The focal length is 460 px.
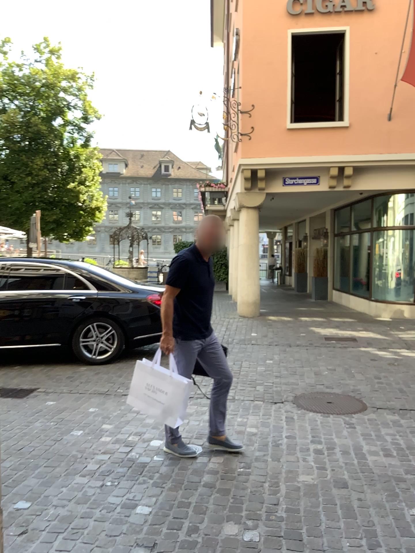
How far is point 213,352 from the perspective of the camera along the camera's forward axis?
11.3 feet

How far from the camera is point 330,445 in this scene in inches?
143

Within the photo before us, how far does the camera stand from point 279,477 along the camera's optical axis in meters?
3.08

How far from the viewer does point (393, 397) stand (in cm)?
488

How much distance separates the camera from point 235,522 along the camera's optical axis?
254 cm

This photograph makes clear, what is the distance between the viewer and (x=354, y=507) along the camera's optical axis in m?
2.71

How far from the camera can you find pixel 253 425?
159 inches

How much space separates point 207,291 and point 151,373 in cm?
70

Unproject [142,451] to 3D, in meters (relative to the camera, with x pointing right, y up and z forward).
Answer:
(-0.49, -1.33, 3.49)

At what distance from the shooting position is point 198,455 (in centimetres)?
339

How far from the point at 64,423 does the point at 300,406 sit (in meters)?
2.23

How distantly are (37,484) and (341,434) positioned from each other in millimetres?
2391

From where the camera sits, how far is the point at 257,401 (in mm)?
4680

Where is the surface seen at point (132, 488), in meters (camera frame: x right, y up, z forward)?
(-0.48, -1.34, 2.91)

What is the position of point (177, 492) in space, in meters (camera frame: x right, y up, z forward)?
(-0.19, -1.34, 2.86)
